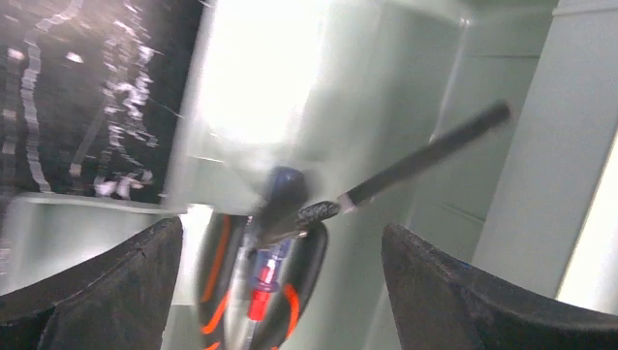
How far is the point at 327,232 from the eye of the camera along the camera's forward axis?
0.293 meters

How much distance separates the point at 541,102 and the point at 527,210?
47mm

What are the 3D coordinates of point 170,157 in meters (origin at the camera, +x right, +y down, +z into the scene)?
(-0.084, -0.011, 0.251)

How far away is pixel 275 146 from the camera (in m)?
0.272

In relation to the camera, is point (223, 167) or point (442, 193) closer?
point (223, 167)

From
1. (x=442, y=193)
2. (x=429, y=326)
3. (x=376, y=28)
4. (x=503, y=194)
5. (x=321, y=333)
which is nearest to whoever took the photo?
(x=429, y=326)

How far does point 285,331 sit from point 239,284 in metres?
0.045

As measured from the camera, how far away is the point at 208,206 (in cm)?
26.1

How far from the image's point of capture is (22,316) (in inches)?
2.48

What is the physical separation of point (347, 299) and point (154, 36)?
24.3 cm

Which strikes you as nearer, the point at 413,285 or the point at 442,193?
the point at 413,285

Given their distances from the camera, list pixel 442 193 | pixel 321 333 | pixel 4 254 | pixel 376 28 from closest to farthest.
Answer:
pixel 4 254, pixel 376 28, pixel 442 193, pixel 321 333

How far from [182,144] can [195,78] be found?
41 mm

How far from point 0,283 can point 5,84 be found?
110 millimetres

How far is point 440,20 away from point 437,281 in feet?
0.852

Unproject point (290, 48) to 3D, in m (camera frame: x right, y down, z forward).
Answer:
(-0.012, -0.078, 0.261)

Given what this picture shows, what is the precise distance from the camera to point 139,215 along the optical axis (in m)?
0.250

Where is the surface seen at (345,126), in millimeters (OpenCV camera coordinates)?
(25, -34, 294)

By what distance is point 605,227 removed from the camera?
0.760 ft

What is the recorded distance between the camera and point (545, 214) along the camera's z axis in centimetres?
17.5

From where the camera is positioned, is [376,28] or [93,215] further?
[376,28]

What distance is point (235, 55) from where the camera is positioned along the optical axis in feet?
0.807

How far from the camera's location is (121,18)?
22.1 cm
